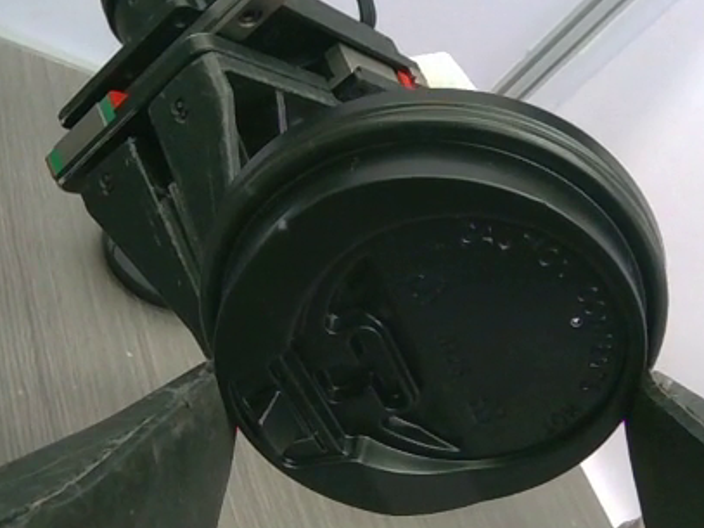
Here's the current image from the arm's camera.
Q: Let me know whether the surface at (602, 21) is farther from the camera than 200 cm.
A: no
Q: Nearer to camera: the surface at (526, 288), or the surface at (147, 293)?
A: surface at (526, 288)
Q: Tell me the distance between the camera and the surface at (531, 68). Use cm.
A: 88.2
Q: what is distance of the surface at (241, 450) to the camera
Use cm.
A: 48.3
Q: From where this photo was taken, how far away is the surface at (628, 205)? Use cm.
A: 12.2
